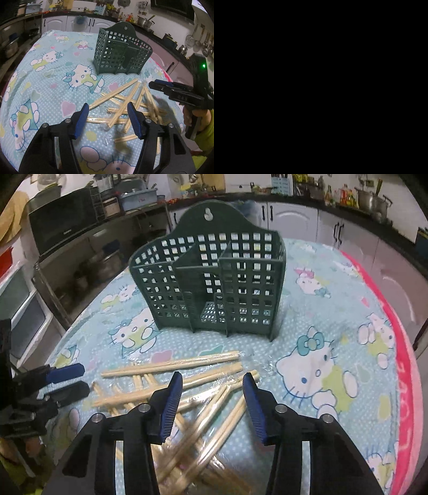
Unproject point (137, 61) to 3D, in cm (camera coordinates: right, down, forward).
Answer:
(10.5, -8.2, 25.9)

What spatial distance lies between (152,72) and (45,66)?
44.7 centimetres

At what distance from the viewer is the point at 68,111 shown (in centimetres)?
13.8

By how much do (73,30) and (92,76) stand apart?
128.6 cm

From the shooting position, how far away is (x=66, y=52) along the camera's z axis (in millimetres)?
271

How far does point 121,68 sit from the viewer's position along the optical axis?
26.5 centimetres

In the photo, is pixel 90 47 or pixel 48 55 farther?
pixel 90 47

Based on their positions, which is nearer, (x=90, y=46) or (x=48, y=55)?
(x=48, y=55)

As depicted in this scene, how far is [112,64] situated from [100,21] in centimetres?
128.6

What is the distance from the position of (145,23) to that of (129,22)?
25.9cm

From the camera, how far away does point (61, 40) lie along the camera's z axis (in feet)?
1.131

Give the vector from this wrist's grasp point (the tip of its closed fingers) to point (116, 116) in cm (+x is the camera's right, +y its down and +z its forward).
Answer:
(1.7, 2.3, 1.6)

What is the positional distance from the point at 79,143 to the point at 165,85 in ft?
0.672

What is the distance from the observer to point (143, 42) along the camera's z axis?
0.879ft

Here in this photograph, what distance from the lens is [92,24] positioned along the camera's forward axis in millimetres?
1051

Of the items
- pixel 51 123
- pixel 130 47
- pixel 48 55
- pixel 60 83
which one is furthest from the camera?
pixel 48 55

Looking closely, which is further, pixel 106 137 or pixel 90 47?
pixel 90 47

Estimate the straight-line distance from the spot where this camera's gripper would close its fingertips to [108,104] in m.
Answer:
0.047

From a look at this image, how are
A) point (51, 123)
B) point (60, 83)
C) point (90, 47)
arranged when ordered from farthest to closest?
1. point (90, 47)
2. point (60, 83)
3. point (51, 123)

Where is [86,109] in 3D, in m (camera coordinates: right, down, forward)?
(-0.029, 0.034, 0.110)

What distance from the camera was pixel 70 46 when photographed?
0.317 m

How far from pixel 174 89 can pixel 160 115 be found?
91mm

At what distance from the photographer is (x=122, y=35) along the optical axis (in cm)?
23.8

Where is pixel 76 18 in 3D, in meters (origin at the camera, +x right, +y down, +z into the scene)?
(-0.451, -0.997, 0.867)

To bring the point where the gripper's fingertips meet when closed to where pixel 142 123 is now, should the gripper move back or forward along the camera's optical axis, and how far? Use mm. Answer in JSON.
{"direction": "back", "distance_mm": 56}

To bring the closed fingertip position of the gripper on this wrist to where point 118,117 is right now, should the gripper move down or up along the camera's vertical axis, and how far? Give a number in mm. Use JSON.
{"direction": "down", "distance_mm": 26}

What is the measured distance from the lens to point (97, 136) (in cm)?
12.4
